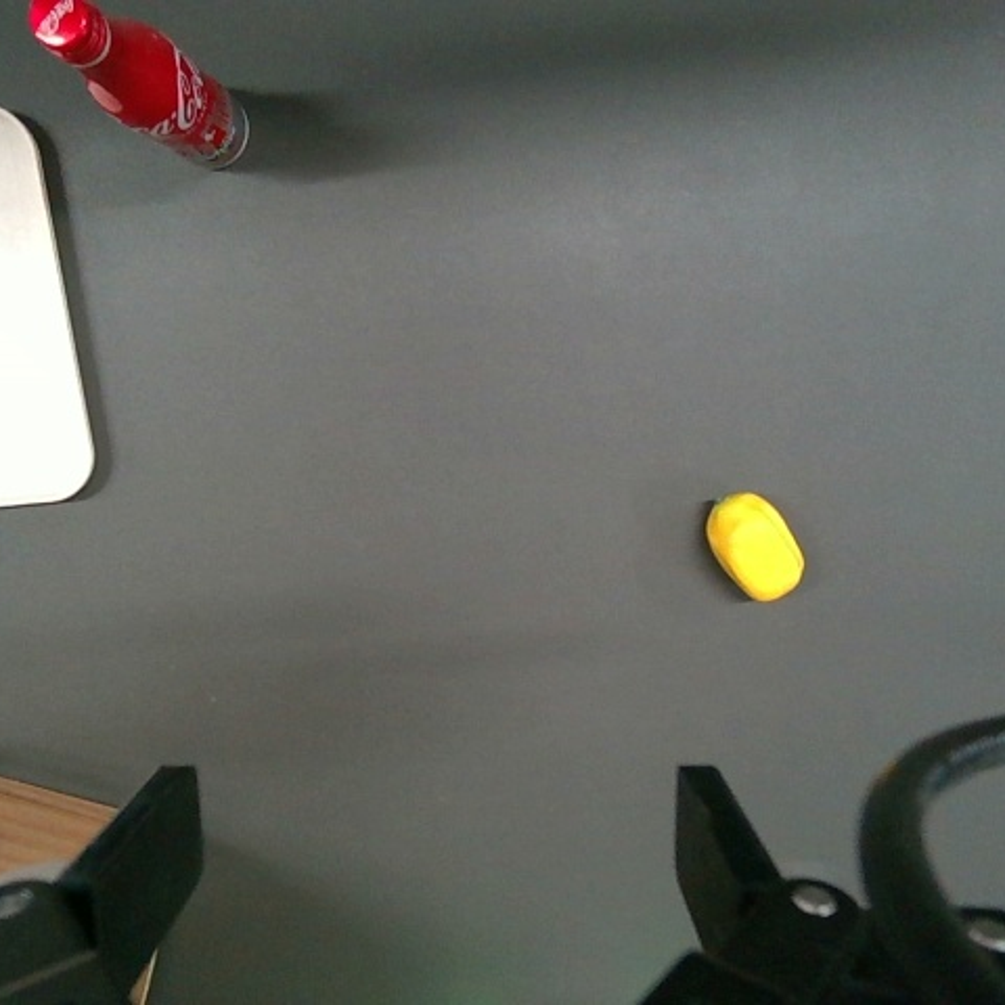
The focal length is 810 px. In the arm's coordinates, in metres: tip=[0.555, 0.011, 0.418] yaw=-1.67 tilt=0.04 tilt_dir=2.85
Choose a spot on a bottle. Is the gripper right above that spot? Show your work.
Bottle: pixel (145, 82)
Going straight down, the gripper lands at: (472, 476)
Gap right in the image ≈ -0.161 m
Gap up in the image ≈ 0.226 m
Image right, in the arm's axes = (cos(yaw), sin(yaw)) = (cos(-1.67), sin(-1.67)) = (-0.099, -0.995)
Image up, in the arm's axes = (-sin(yaw), cos(yaw)) = (0.995, -0.099)
Move = gap right × image right + gap up × image up = -0.161 × (-0.099, -0.995) + 0.226 × (0.995, -0.099) = (0.241, 0.138) m
Target = tip + move = (0.555, 0.011) + (0.241, 0.138) = (0.796, 0.149) m
Length of the move = √(0.241² + 0.138²) = 0.278 m
Lined up (within 0.02 m)? 0.278 ≥ 0.02, so no
